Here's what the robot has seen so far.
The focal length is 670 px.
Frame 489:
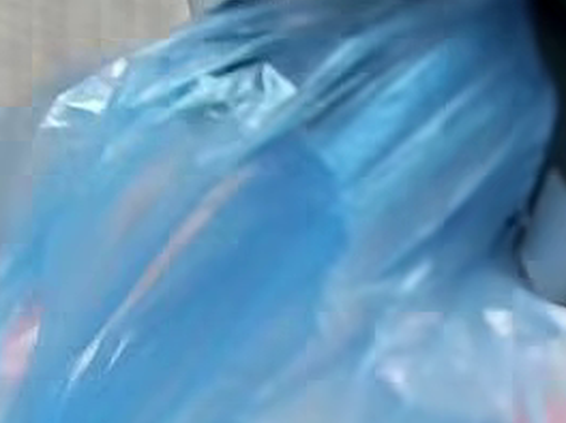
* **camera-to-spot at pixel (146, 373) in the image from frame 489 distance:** 13.1 cm
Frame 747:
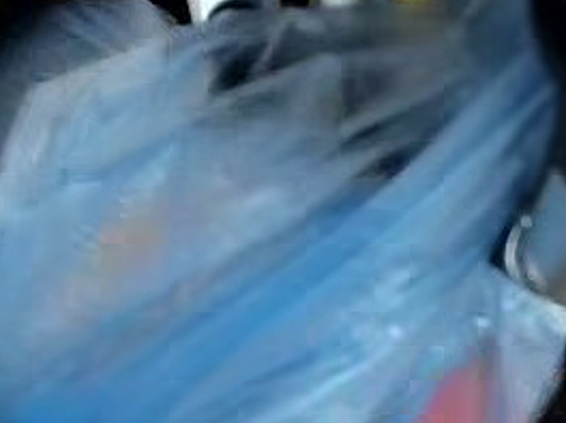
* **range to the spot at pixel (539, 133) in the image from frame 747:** 10.4 cm
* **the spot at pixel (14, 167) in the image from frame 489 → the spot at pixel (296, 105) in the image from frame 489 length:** 5.2 cm
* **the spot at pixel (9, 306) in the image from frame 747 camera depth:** 15.2 cm
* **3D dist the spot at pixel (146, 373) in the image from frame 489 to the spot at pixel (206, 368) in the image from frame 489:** 1.0 cm
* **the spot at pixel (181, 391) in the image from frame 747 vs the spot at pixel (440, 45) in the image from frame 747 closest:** the spot at pixel (440, 45) in the image from frame 747
